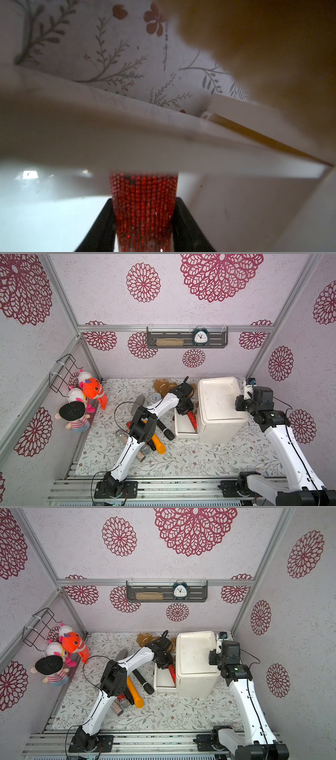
Which one is less deep in the scene, the microphone at (144,207) or pixel (129,84)? microphone at (144,207)
Under 20 centimetres from the camera, pixel (159,241)? Yep
I want to know how far the microphone at (144,207) is from pixel (104,199). Use cm. Number only. 5.2
Work out which of pixel (83,54) and pixel (104,199) is closer to the camera. pixel (83,54)
How far does the camera sit from pixel (221,113)? Use cm. Number only. 12.2
Guess how far pixel (141,17) is from the lens. Use cm. Number only. 8.0
How far is pixel (165,10) from me, looking through this camera? Use cm. Number only. 8.5
